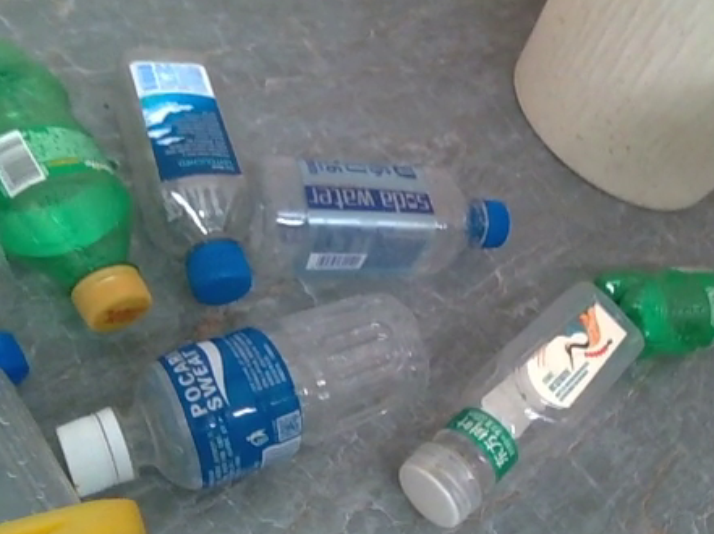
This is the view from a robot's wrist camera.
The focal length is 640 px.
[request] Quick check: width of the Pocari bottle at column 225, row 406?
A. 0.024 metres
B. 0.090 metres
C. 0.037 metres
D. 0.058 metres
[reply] D
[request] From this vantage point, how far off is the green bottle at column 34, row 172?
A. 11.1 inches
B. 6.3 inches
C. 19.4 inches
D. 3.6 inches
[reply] A
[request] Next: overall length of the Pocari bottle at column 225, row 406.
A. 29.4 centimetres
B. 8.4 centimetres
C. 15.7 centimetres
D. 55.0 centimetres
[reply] C
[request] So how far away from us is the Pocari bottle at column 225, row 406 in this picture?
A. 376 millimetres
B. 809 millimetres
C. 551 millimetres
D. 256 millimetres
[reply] D
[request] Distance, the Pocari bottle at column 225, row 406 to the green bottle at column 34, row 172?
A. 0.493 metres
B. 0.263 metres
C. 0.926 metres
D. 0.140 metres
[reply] D
